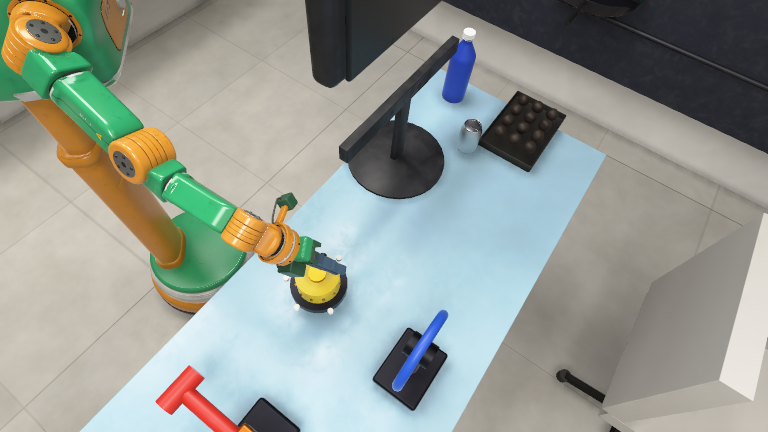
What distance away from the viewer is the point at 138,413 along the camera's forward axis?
31.53 inches

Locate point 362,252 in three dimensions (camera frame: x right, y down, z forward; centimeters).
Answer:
(-5.0, 8.5, 99.9)

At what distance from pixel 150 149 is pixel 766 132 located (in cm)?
225.7

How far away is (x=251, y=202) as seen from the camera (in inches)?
76.87

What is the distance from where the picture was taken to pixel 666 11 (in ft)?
5.524

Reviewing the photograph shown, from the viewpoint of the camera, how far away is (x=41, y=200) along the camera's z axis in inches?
74.43

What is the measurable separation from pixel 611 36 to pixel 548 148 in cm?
104.4

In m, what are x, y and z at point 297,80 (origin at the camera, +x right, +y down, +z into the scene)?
(-0.479, -0.751, 2.368)

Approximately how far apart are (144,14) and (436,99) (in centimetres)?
202.9

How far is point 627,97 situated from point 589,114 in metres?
0.218

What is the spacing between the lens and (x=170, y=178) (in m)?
0.652

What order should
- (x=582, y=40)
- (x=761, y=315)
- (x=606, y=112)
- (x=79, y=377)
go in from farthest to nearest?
(x=606, y=112)
(x=582, y=40)
(x=79, y=377)
(x=761, y=315)

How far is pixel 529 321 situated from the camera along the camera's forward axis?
174.9cm

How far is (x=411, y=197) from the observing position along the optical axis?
108.3 centimetres

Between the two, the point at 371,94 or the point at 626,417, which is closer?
the point at 626,417

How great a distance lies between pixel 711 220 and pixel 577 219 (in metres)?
0.669

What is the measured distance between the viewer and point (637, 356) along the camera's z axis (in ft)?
3.636

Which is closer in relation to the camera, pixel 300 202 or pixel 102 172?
pixel 102 172

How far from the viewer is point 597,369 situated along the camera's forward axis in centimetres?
166.7

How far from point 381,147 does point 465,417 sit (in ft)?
3.433

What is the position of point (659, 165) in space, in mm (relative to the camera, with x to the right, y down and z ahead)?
(1430, -262, 2219)

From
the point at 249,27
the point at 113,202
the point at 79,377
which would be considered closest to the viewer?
the point at 113,202

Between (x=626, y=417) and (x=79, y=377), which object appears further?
(x=79, y=377)
